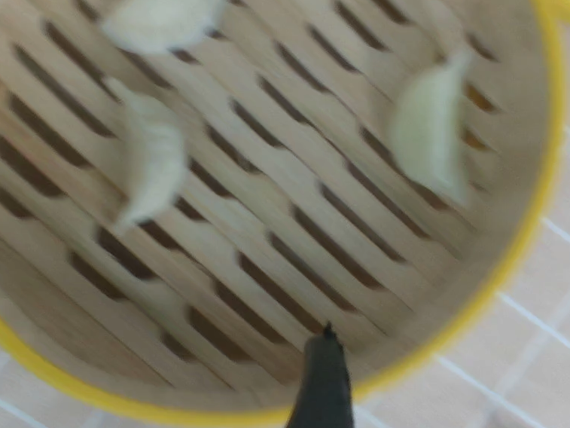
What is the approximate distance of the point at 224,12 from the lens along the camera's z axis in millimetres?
253

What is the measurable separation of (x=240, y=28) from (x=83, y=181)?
81 millimetres

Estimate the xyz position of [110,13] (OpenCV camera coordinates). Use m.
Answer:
(-0.061, -0.070, 0.238)

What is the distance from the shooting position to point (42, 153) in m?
0.240

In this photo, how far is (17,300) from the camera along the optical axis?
23.1cm

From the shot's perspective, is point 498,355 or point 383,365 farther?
point 498,355

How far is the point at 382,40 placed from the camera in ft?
0.866

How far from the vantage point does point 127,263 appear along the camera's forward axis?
249mm

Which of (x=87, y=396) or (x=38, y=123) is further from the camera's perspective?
(x=38, y=123)

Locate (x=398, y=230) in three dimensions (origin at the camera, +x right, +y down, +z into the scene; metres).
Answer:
(0.043, 0.006, 0.260)

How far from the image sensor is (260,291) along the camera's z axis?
25.6 centimetres

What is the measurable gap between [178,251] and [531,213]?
0.411ft

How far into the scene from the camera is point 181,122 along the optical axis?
25.0 cm

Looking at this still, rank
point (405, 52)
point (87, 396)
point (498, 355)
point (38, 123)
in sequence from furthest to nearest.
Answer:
point (498, 355) > point (405, 52) > point (38, 123) > point (87, 396)

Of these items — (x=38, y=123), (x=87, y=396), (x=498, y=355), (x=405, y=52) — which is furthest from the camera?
(x=498, y=355)

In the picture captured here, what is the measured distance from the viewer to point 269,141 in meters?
0.258

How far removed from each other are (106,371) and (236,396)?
4.8 centimetres

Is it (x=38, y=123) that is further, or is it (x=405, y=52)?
(x=405, y=52)

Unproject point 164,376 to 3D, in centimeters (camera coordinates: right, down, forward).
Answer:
(-4.4, 6.0, 24.9)

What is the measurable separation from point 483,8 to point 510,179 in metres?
0.063

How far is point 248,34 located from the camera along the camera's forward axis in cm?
25.5

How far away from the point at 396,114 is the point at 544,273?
106 mm

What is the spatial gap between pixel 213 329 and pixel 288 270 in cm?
3.6
